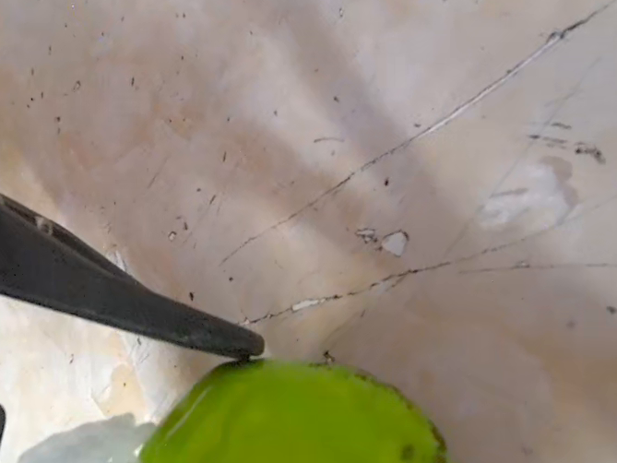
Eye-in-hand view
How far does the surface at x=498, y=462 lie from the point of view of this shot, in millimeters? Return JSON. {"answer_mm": 145}
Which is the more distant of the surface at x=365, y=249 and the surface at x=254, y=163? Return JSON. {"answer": "surface at x=254, y=163"}
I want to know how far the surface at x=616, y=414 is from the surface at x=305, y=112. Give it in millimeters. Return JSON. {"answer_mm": 107}
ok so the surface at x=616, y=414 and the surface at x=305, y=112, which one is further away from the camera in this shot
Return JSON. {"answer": "surface at x=305, y=112"}
